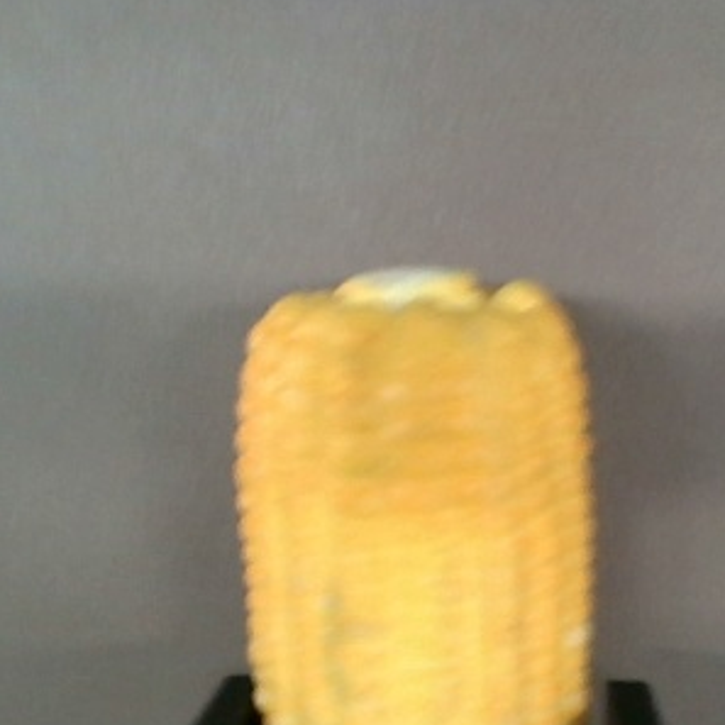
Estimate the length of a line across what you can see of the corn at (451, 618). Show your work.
Actual size ≈ 4.9 cm
Endpoints: (250, 618), (589, 618)
Apparent size = 589 - 250 = 339 px
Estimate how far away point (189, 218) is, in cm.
15.9
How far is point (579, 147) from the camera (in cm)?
15.6
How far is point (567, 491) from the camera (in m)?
0.131
